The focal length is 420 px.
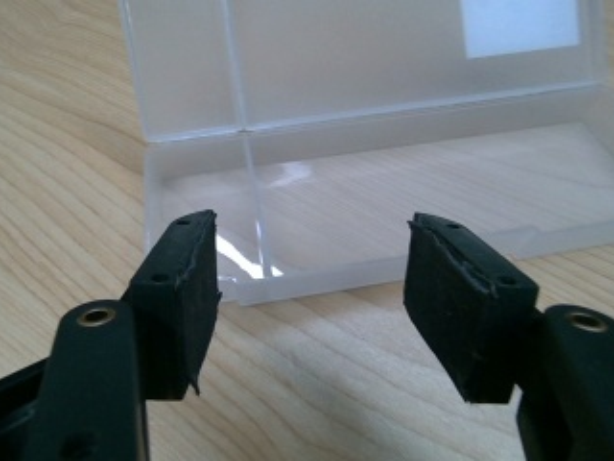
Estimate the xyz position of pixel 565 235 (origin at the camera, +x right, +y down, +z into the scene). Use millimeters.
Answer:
(100, 2, 169)

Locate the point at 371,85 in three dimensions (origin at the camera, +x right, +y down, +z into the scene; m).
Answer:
(0.028, -0.064, 0.186)

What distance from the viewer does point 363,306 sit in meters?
0.157

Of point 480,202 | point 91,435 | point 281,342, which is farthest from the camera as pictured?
point 480,202

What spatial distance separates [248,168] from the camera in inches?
7.39

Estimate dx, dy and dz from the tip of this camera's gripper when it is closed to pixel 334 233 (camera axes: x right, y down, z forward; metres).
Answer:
(0.010, -0.005, 0.061)

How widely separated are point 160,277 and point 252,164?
0.399 ft

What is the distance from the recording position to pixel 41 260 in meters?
0.161

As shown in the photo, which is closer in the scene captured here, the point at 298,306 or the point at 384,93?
the point at 298,306

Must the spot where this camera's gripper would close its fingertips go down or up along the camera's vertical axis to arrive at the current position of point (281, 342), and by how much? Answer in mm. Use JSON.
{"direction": "down", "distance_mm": 33}

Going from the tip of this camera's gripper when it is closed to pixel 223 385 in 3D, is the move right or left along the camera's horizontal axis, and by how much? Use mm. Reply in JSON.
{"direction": "left", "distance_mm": 29}

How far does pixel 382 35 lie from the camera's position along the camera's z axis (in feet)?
0.591

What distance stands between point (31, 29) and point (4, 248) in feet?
0.549

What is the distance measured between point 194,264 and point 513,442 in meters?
0.118

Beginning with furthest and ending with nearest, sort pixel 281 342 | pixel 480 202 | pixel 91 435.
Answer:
pixel 480 202 → pixel 281 342 → pixel 91 435

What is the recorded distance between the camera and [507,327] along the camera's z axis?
7.5 cm

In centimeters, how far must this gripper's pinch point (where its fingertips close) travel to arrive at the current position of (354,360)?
5.3

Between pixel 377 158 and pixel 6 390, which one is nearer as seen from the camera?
pixel 6 390

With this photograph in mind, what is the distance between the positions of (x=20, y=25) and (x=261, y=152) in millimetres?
200

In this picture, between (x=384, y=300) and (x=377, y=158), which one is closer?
(x=384, y=300)

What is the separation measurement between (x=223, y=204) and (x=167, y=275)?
111 millimetres

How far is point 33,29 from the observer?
0.821 feet

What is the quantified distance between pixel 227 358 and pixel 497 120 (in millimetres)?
166

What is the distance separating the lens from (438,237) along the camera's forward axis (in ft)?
0.299

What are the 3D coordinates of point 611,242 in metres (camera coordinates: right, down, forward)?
(0.123, 0.005, 0.177)

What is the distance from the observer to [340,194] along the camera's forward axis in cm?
18.4

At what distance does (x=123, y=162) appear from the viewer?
192mm
